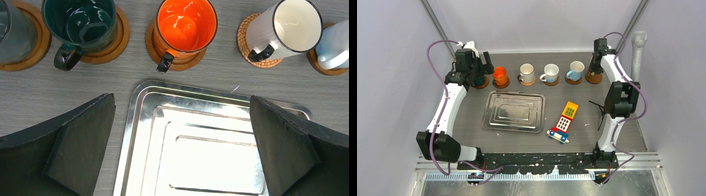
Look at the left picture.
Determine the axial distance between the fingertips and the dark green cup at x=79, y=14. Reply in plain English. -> The dark green cup at x=79, y=14: 8.4 inches.
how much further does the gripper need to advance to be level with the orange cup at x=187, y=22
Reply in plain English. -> 9.3 inches along the approach axis.
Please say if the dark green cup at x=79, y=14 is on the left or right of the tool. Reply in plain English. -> Left, I think.
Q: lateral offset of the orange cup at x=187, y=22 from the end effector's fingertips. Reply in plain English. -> From here, 0.2 inches to the right.
